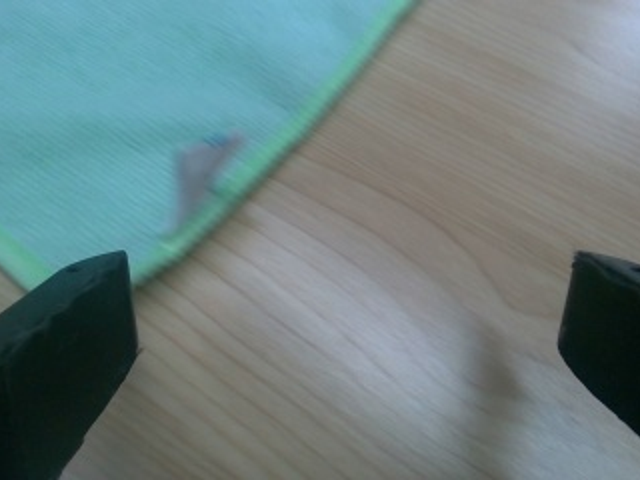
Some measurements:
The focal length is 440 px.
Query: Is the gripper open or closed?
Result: It is open.
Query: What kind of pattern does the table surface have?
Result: It has a light brown wood grain pattern with curving lines.
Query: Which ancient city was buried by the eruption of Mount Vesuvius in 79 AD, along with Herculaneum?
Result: Pompeii
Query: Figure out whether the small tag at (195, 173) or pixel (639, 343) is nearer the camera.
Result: Pixel (639, 343).
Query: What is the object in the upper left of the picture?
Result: It is a light blue-green cloth with a brighter green edge.
